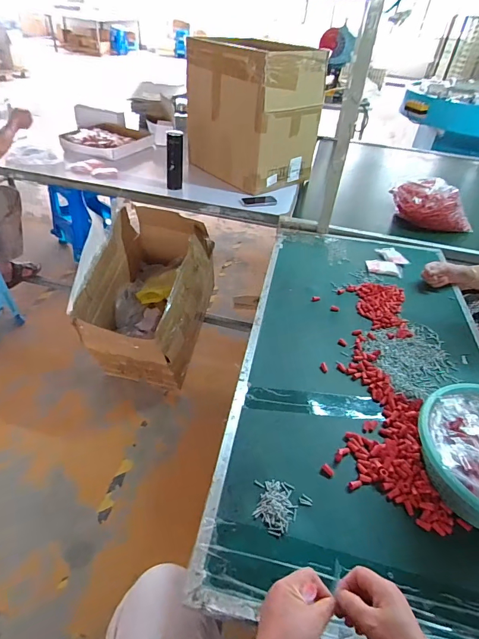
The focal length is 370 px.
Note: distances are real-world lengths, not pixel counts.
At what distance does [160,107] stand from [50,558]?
215.5 cm

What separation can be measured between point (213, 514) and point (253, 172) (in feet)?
4.45

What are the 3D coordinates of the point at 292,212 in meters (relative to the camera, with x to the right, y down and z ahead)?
(0.225, -0.457, 1.590)

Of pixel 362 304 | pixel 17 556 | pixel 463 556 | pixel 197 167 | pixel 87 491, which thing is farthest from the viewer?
pixel 197 167

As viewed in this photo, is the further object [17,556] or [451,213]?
[451,213]

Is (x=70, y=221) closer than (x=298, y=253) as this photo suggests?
No

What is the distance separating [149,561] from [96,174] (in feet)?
5.06

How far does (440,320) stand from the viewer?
42.69 inches

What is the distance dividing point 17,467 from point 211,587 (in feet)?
3.65

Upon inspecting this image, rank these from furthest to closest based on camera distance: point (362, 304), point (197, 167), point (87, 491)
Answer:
point (197, 167)
point (87, 491)
point (362, 304)

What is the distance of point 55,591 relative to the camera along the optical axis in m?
1.13

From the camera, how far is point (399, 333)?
97.6 centimetres

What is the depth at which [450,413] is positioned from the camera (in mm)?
685

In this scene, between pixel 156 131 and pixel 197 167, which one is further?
pixel 156 131

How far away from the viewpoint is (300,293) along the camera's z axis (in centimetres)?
112.3

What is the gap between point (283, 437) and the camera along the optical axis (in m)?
0.73

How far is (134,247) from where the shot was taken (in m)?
1.80

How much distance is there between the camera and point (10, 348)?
1.86 metres

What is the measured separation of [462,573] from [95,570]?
1.08m

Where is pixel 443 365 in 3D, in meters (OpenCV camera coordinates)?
(0.499, 0.113, 0.907)

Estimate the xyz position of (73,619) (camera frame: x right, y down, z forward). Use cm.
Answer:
(-48.8, 88.0, 109.1)

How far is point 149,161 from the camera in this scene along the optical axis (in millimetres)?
2037

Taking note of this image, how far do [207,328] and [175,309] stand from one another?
1.667 feet
